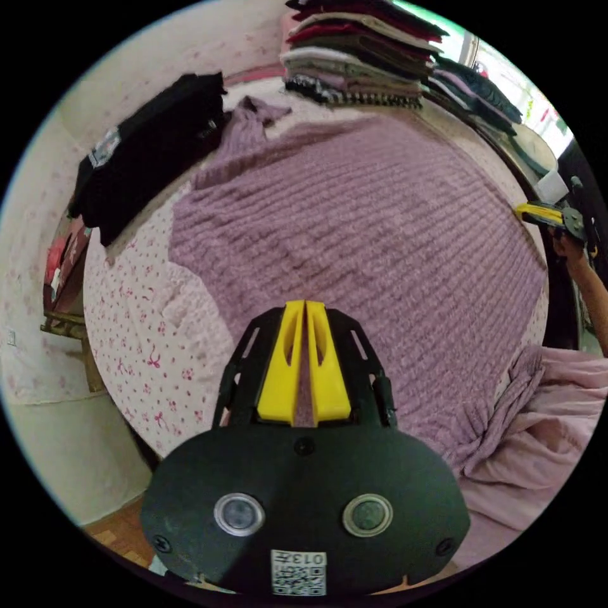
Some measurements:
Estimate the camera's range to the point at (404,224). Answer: 19.4 cm.
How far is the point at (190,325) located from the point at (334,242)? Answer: 19.3 cm.
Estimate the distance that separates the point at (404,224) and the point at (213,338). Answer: 26.5 cm.
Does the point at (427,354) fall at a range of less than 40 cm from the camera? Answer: Yep.
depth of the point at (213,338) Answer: 17.3 cm.
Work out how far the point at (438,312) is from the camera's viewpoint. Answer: 17.7 cm.
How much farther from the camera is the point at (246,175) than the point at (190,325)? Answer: 3.9 cm.
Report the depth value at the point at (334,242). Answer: 19.4 cm.
